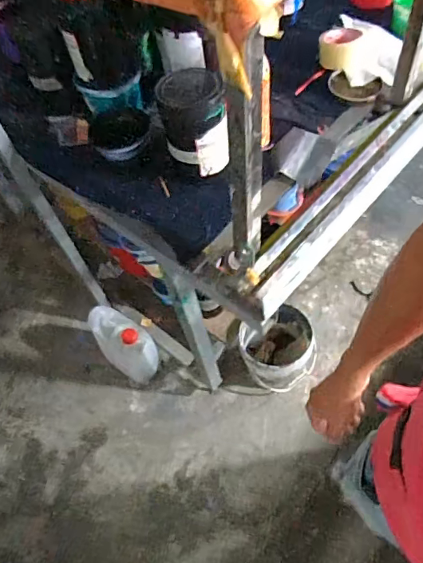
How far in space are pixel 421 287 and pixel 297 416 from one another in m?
0.950

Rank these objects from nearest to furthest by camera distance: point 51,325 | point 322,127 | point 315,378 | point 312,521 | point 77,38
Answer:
1. point 77,38
2. point 322,127
3. point 312,521
4. point 315,378
5. point 51,325

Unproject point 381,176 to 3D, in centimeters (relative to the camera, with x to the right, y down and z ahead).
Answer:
(30.1, -18.0, 81.8)

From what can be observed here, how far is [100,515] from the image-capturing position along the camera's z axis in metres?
1.261

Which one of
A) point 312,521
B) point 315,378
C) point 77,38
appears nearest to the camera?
point 77,38

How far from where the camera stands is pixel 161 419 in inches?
54.63

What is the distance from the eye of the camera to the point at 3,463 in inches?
53.60

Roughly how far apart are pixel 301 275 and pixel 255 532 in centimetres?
84.1

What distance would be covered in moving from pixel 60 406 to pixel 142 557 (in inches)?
19.59

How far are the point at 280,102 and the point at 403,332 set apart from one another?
56.1 cm

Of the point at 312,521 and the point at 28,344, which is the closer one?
the point at 312,521

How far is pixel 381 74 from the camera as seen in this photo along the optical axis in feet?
2.974

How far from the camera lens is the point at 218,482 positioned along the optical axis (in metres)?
1.280

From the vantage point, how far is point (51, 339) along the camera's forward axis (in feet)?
5.054

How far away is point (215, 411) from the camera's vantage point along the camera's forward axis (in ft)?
4.508

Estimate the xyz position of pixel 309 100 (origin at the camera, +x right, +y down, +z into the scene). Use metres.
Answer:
(0.191, -0.342, 0.907)

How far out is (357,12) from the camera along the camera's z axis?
3.347 feet

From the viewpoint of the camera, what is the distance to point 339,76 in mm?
906

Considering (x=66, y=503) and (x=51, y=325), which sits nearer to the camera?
(x=66, y=503)

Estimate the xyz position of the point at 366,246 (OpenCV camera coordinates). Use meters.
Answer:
(0.545, -0.117, 1.616)

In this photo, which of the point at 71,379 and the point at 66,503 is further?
the point at 71,379

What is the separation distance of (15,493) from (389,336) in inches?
48.14

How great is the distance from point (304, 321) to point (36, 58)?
36.50 inches
